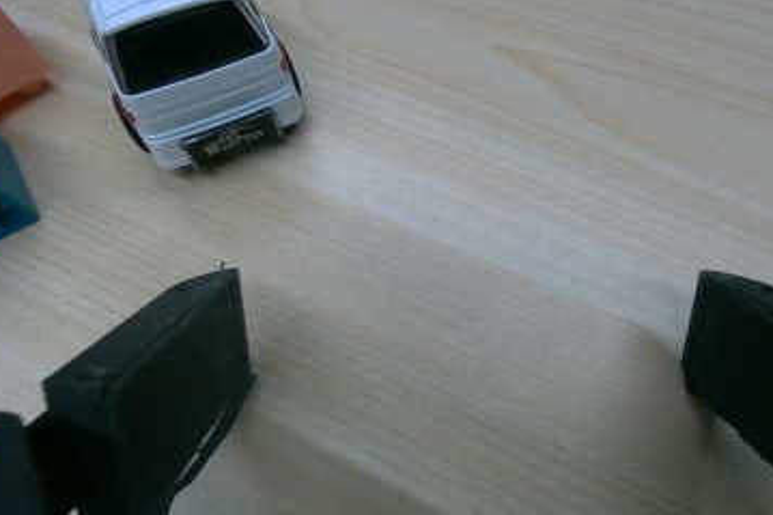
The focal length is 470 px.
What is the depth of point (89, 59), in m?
0.14
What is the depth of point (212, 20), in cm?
9.7
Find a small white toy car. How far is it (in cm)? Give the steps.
Position in the image: (197, 61)
Opposite edges: (115, 93), (277, 40)
Apparent size = √((277 - 115)² + (93 - 40)²) = 170 px
True size ≈ 3.6 cm
Depth = focal length × true size / apparent size = 470 × 3.6 / 170 = 10.0 cm
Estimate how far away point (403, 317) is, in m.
0.10
